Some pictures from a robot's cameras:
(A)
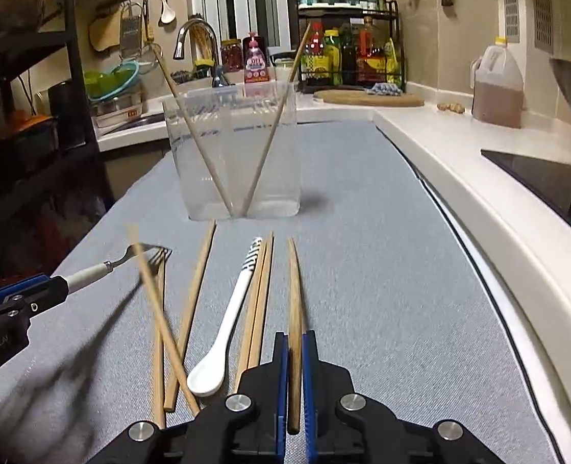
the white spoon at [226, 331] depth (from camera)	0.212 m
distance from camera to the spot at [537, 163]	0.358 m
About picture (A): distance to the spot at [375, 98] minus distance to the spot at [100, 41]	-0.283 m
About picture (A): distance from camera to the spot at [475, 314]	0.205 m
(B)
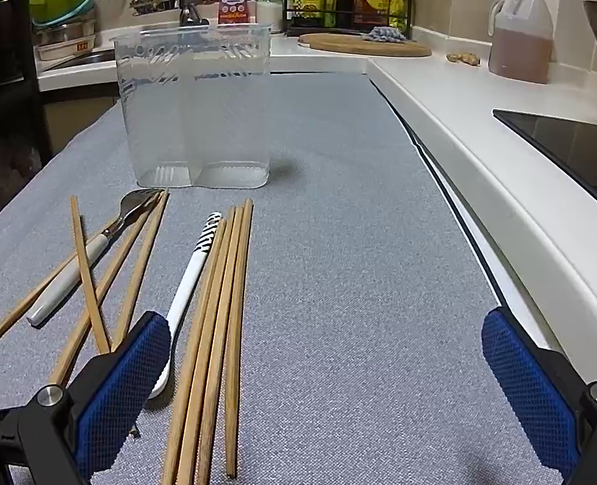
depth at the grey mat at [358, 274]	0.264 m
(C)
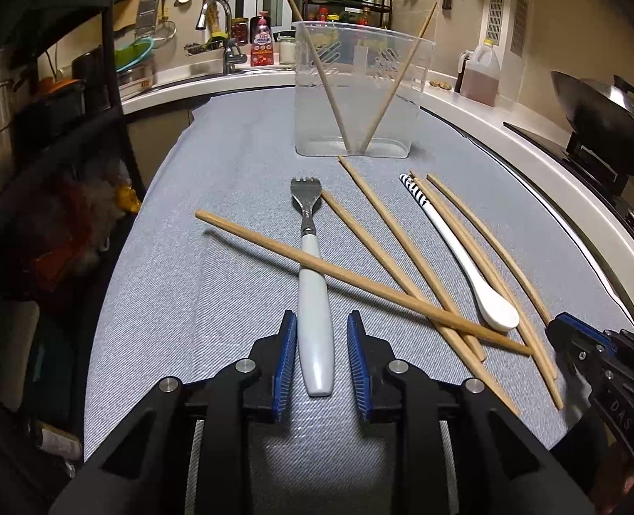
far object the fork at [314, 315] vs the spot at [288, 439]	the fork at [314, 315]
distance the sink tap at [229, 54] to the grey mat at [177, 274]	1.077 m
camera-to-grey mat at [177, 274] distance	0.147 m
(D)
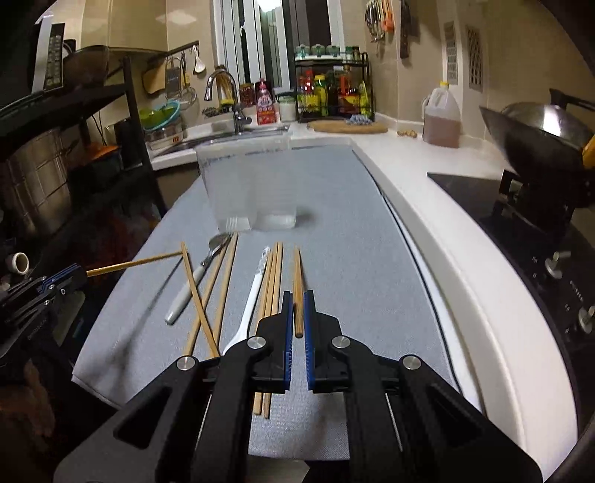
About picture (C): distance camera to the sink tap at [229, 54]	0.759 m
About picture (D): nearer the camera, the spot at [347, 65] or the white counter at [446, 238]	the white counter at [446, 238]
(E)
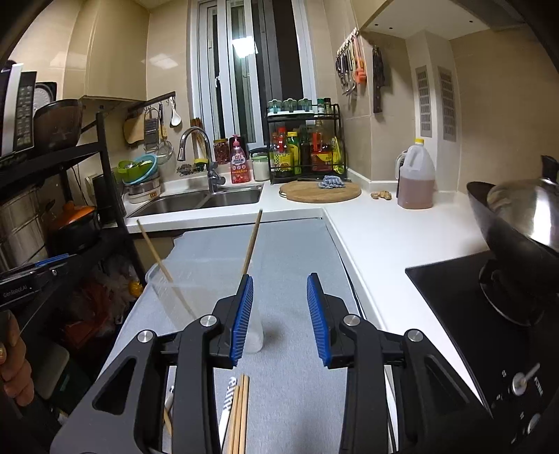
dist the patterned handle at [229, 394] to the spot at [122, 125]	1.572 m
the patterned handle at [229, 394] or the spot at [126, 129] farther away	the spot at [126, 129]
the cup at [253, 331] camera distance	0.291 m
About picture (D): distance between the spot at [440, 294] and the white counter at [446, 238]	0.069 m
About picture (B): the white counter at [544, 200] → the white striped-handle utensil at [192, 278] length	0.259 m
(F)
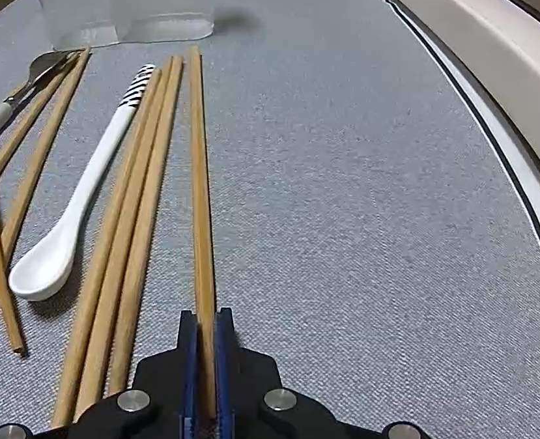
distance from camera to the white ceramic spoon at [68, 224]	0.146 m
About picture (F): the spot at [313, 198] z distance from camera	0.171 m
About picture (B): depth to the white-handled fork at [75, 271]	0.248 m
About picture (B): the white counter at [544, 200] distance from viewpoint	0.241 m
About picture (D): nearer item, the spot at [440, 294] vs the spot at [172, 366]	the spot at [172, 366]
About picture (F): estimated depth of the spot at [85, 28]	0.275 m
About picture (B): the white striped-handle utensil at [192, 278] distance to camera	0.254 m
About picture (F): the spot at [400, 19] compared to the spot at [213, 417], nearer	the spot at [213, 417]
